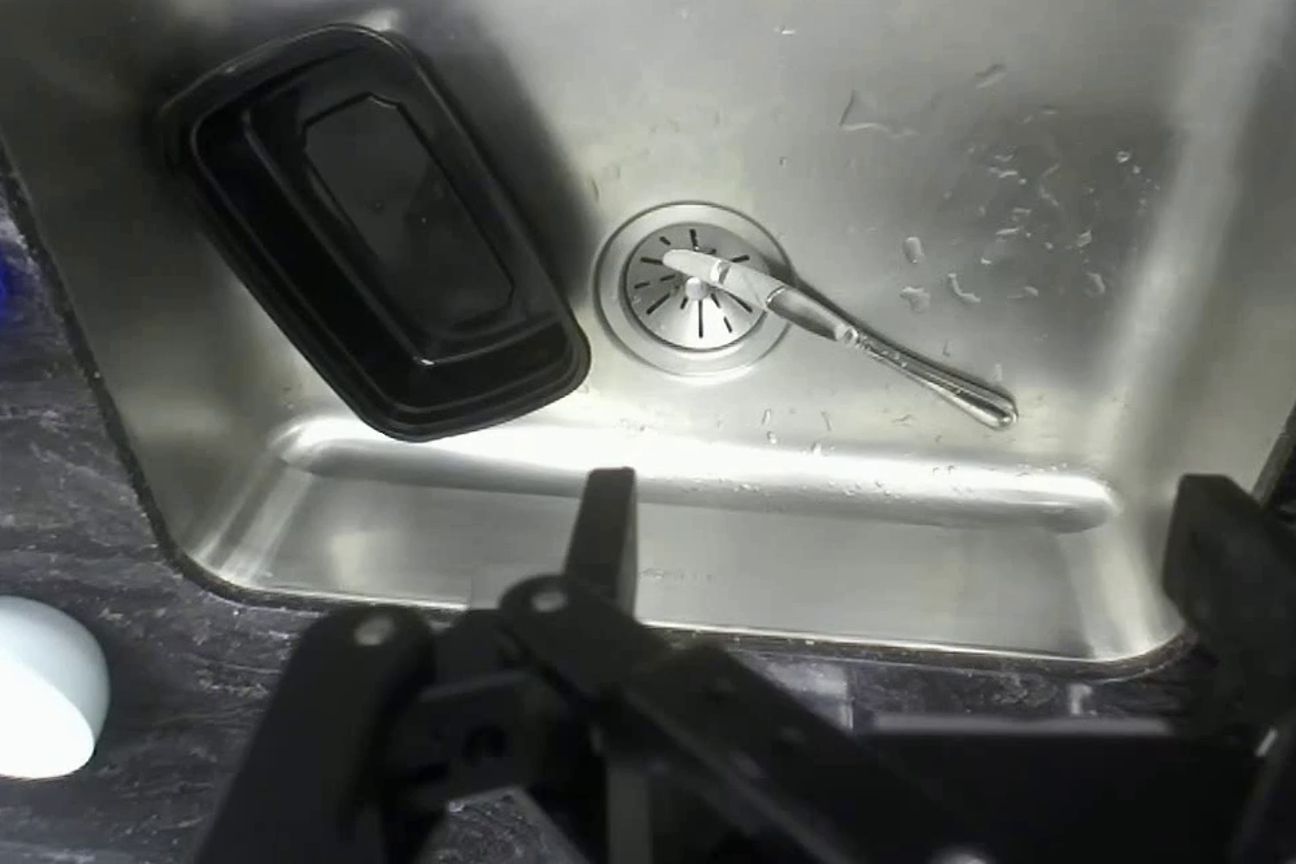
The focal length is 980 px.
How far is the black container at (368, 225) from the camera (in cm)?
48.6
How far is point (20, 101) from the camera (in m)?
0.388
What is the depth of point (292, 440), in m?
0.602
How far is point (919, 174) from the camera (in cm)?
51.0
